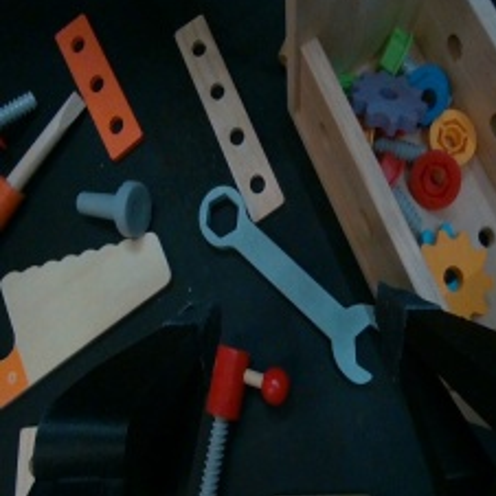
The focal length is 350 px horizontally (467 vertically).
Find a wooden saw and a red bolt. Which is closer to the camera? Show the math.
Wooden saw: pixel (77, 303), depth ~ 25.8 cm
Red bolt: pixel (231, 402), depth ~ 22.4 cm
Compare the depths: 22.4 < 25.8
Closer: red bolt
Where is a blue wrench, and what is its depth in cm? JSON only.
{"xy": [286, 271], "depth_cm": 25.5}
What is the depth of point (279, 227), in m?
0.266
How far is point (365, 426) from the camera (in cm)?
24.0
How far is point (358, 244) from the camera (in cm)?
24.3
